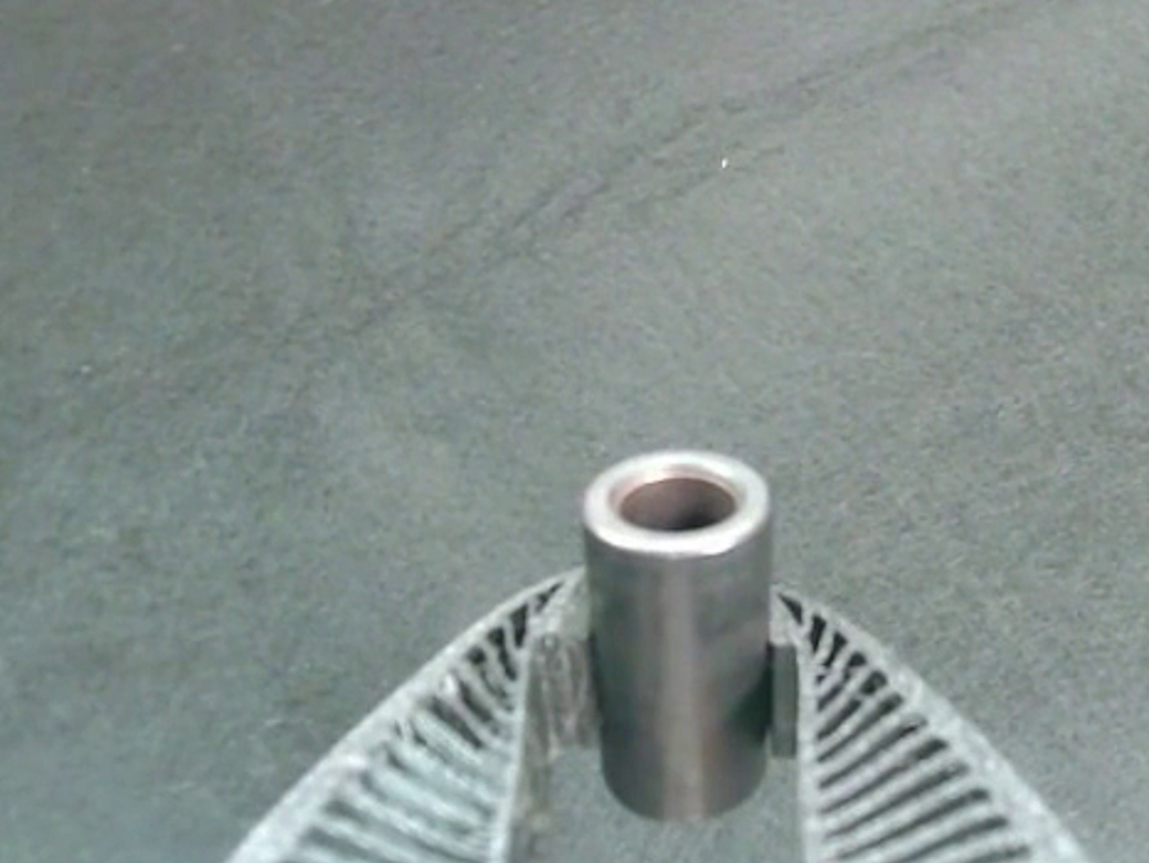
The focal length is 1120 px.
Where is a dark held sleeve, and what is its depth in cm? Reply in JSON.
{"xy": [679, 642], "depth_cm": 10.9}
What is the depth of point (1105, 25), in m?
0.272
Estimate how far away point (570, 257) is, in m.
0.233
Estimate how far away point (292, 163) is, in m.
0.244
